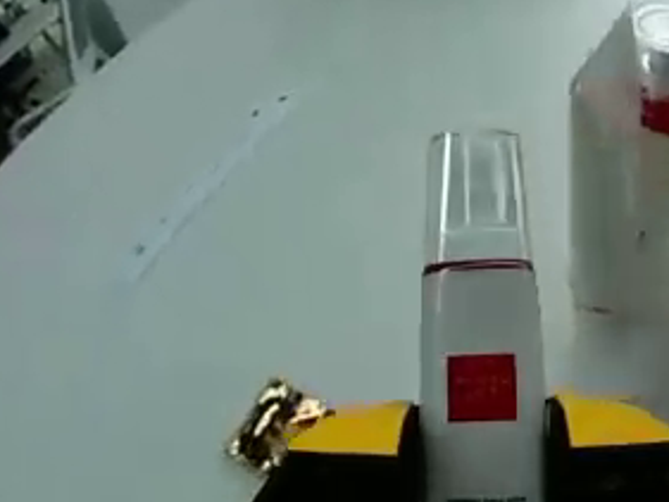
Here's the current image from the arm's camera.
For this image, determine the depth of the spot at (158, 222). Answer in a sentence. From the viewpoint of this photo, the spot at (158, 222) is 19.4 in away.
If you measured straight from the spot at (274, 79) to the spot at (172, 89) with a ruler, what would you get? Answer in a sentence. The distance from the spot at (274, 79) to the spot at (172, 89) is 7.7 in.
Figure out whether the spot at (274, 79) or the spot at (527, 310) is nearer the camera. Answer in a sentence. Between the spot at (527, 310) and the spot at (274, 79), the lens is nearest to the spot at (527, 310).
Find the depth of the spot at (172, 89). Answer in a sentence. The spot at (172, 89) has a depth from the camera of 27.1 in.
